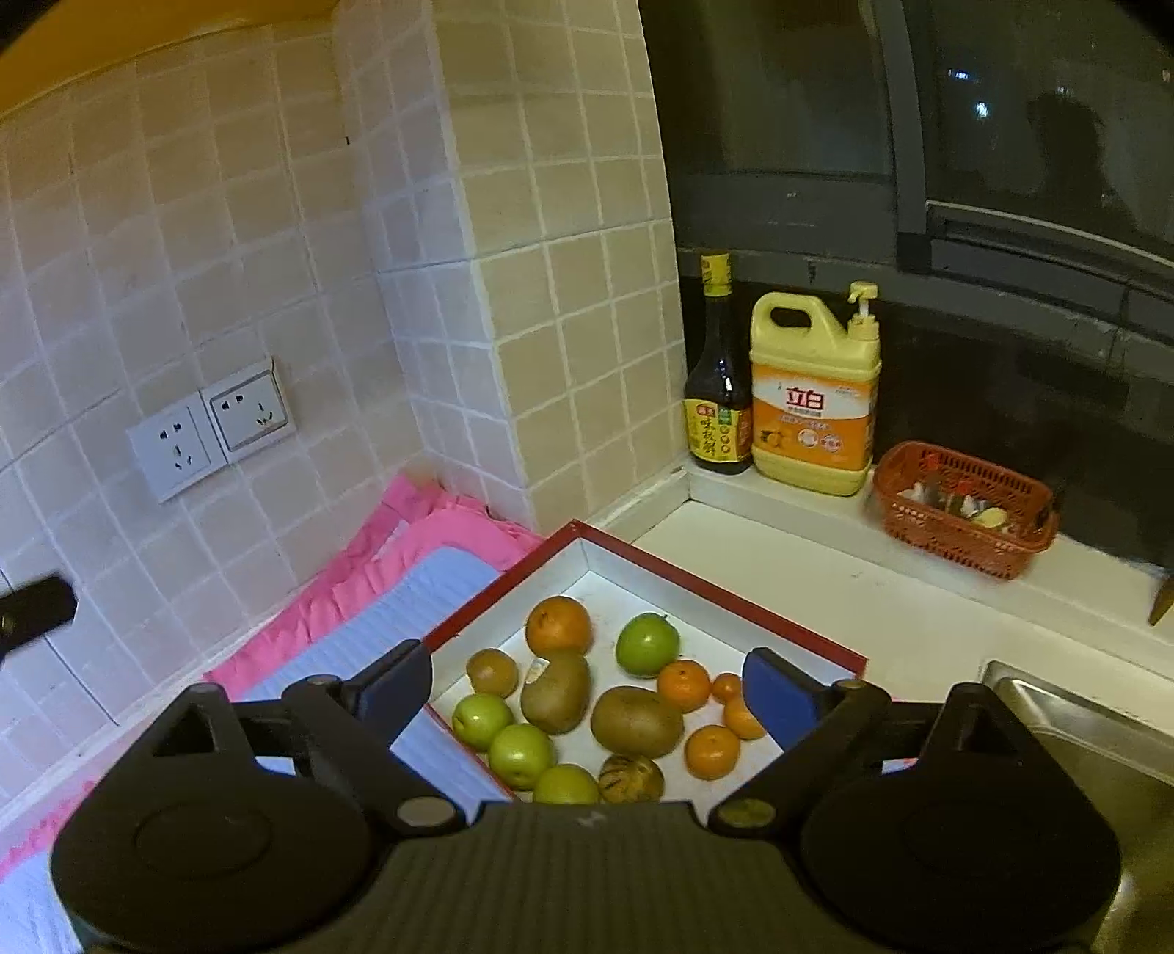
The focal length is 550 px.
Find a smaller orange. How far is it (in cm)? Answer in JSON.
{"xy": [682, 680], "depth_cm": 40.4}
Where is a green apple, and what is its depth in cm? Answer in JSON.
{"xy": [523, 750], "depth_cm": 36.9}
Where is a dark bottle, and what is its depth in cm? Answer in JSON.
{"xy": [719, 428], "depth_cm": 64.5}
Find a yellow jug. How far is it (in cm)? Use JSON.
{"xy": [817, 376], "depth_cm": 53.6}
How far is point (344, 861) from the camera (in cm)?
4.5
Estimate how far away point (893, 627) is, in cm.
48.7
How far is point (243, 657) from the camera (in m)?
0.521
